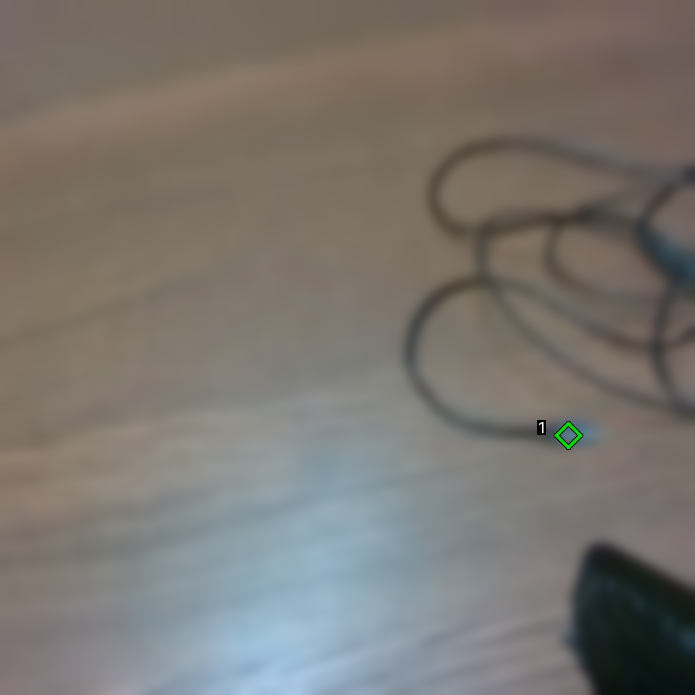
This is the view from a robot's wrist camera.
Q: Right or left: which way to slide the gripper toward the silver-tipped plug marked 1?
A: right
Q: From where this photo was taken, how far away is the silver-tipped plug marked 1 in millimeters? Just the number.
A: 402
